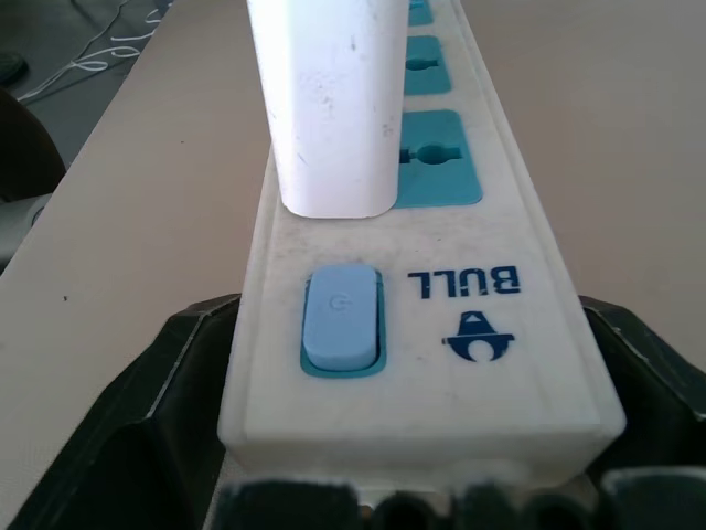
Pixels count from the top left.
Is the spot at (519, 444) less than 3cm out from the lens? Write 1 for yes and 0 for no. Answer: 0
At what distance from the camera does the spot at (93, 309) appear? A rough figure will do. Answer: 13cm
Measure the straight-line distance from the spot at (452, 140) to the spot at (86, 219). A rough figure will do. Answer: 13cm
